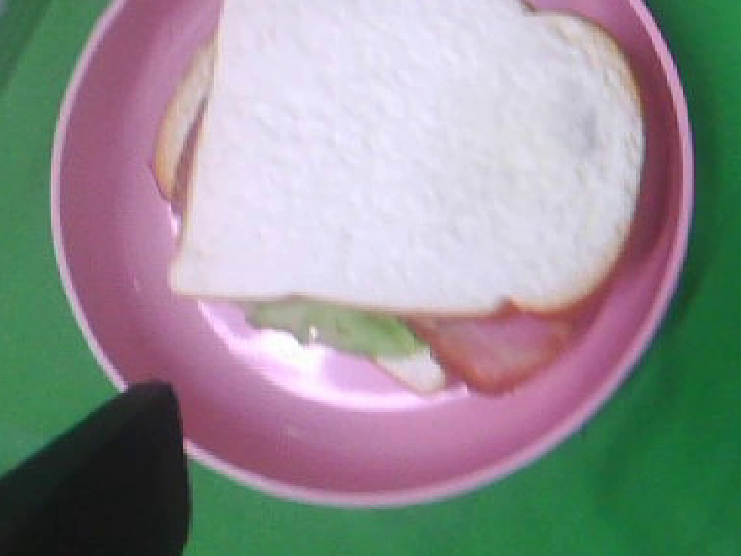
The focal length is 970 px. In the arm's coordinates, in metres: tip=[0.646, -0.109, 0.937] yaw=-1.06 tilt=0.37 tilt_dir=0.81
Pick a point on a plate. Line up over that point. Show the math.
Plate: pixel (300, 420)
Going straight down, the gripper lands at: (562, 294)
Offset right in the picture ≈ -0.087 m
Offset up in the picture ≈ -0.045 m
Picture right, in the arm's axes = (cos(yaw), sin(yaw)) = (cos(-1.06), sin(-1.06)) = (0.489, -0.872)
Picture up, in the arm's axes = (-sin(yaw), cos(yaw)) = (0.872, 0.489)
Move = offset right × picture right + offset up × picture up = -0.087 × (0.489, -0.872) + (-0.045) × (0.872, 0.489) = (-0.082, 0.054) m
New position = tip + move = (0.646, -0.109) + (-0.082, 0.054) = (0.564, -0.055) m
Distance to move = √((-0.082)² + 0.054²) = 0.098 m
Lined up before moving (within 0.02 m)? 0.098 ≥ 0.02, so no
